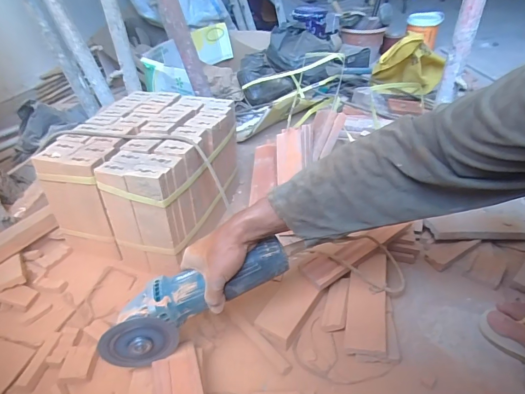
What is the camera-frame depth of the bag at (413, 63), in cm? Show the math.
Edge pixels: (372, 80), (421, 34)
Real size parallel to the image plane ≈ 21.8 cm
Size in the image = √((421 - 372)² + (80 - 34)²) = 67 px
Focal length ≈ 360 px
Depth = focal length × real size / size in the image = 360 × 21.8 / 67 = 117.1 cm
